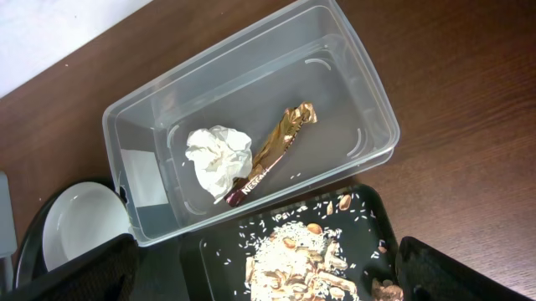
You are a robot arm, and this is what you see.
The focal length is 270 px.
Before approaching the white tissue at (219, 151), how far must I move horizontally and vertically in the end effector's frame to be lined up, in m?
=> 0.06 m to the left and 0.08 m down
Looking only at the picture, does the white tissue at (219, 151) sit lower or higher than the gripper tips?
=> higher
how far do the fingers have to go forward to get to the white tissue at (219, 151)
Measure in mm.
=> about 249 mm
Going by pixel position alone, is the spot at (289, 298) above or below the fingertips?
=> below
